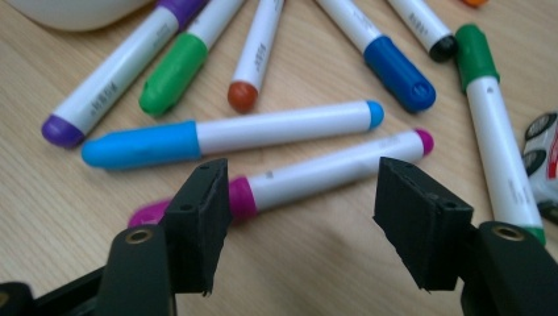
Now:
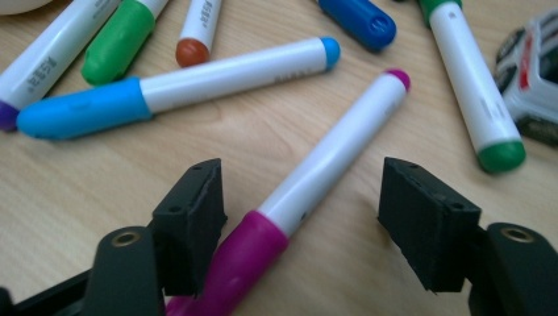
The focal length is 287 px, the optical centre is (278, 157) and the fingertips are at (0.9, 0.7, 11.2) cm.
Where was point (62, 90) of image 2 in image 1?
[118, 112]
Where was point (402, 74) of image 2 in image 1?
[426, 134]
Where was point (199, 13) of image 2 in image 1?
[253, 57]
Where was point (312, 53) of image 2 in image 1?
[358, 116]
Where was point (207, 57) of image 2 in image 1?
[256, 98]
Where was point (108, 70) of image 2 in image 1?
[163, 101]
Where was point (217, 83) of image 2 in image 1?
[266, 132]
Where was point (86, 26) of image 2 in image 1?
[146, 53]
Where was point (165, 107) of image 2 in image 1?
[215, 150]
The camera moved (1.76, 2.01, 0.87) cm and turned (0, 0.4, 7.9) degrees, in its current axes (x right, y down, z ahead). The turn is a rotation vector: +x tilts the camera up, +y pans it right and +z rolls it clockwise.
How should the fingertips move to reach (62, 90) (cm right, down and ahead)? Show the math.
In image 1: (118, 112)
Lens distortion: small
Without the rotation = (118, 112) rotated by (0, -0.4, -7.9) degrees = (111, 134)
Shift in x = 111 - 62 = 49 px
Pixels from centre = 111 - 278 = -167 px
Depth = (focal length * move right - pixels from centre * move ahead) / shift = (287 * 1.76 - (-167) * 0.87) / 49 = (505.12 - (-145.29)) / 49 = 650.41 / 49 = 13.3 cm
Right of the camera = (x - centre x) * depth / focal length = (62 - 278) * 13.3 / 287 = -10.0 cm
Down from the camera = (y - centre y) * depth / focal length = (90 - 157) * 13.3 / 287 = -3.1 cm
From the fingertips = (right, down, depth) - fingertips = (-10.0, -3.1, 13.3) - (0.9, 0.7, 11.2) = (-10.9, -3.8, 2.1) cm
Would closing now pinch that exact spot? no
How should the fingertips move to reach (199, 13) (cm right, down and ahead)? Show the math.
In image 1: (253, 57)
Lens distortion: small
Without the rotation = (253, 57) rotated by (0, -0.4, -7.9) degrees = (237, 61)
Shift in y = 61 - 13 = 48 px
Pixels from centre = 61 - 157 = -96 px
Depth = (focal length * move down - pixels from centre * move ahead) / shift = (287 * 2.01 - (-96) * 0.87) / 48 = (576.87 - (-83.52)) / 48 = 660.39 / 48 = 13.8 cm
Right of the camera = (x - centre x) * depth / focal length = (199 - 278) * 13.8 / 287 = -3.8 cm
Down from the camera = (y - centre y) * depth / focal length = (13 - 157) * 13.8 / 287 = -6.9 cm
From the fingertips = (right, down, depth) - fingertips = (-3.8, -6.9, 13.8) - (0.9, 0.7, 11.2) = (-4.7, -7.6, 2.6) cm
Would closing now pinch that exact spot? no
